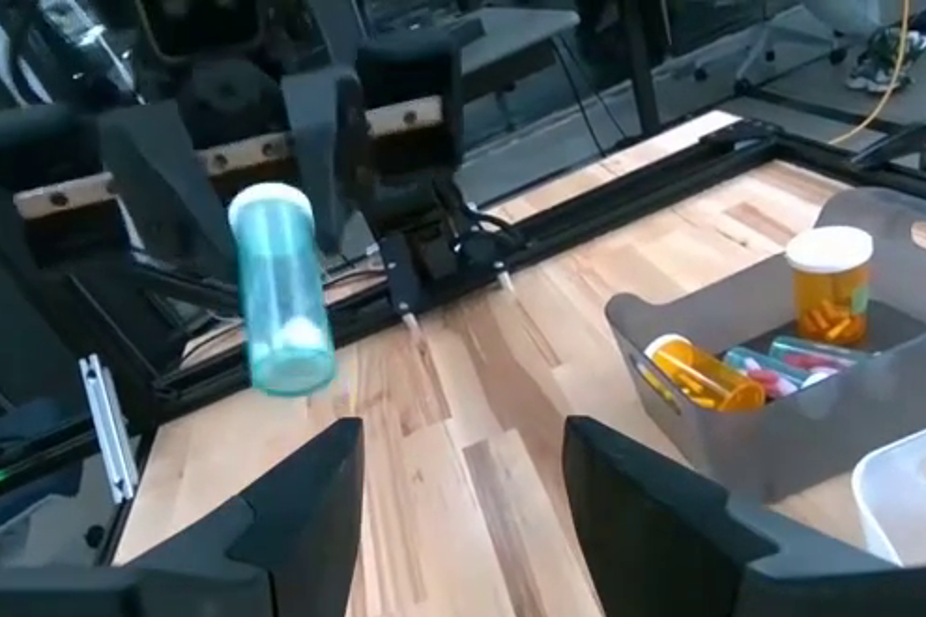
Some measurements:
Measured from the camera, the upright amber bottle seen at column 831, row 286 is 37.8 cm away.
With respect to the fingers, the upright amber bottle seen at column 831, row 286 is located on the right.
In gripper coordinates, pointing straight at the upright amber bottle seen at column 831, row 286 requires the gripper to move down.
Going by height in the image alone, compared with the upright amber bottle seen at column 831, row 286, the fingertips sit lower.
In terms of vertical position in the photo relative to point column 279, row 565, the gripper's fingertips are further up.
